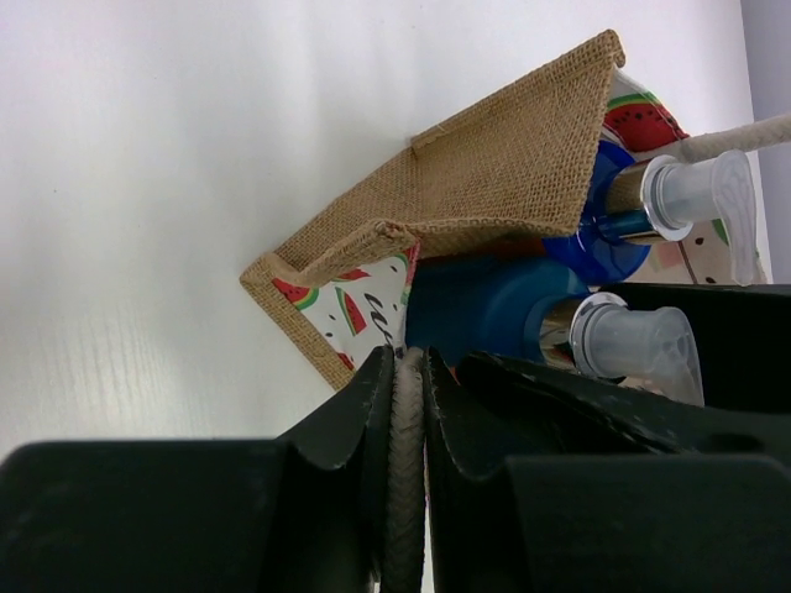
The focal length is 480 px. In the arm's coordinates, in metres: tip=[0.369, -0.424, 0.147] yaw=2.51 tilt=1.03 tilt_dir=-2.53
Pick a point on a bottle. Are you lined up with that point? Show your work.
Bottle: at (528, 309)
Spot straight below the gripper: (303, 350)
Error right in the picture ~ 0.037 m
Error up in the picture ~ 0.016 m
Picture right, in the arm's axes = (cos(yaw), sin(yaw)) = (cos(2.51), sin(2.51)) = (-0.807, 0.590)
Picture up, in the arm's axes = (-sin(yaw), cos(yaw)) = (-0.590, -0.807)
Move = error right * picture right + error up * picture up = 0.037 * (-0.807, 0.590) + 0.016 * (-0.590, -0.807) = (-0.039, 0.009) m
Target = tip + move = (0.369, -0.424) + (-0.039, 0.009) = (0.330, -0.415) m
Length of the move = sqrt((-0.039)**2 + 0.009**2) = 0.040 m
Lined up (within 0.02 m)? 0.040 >= 0.02, so no
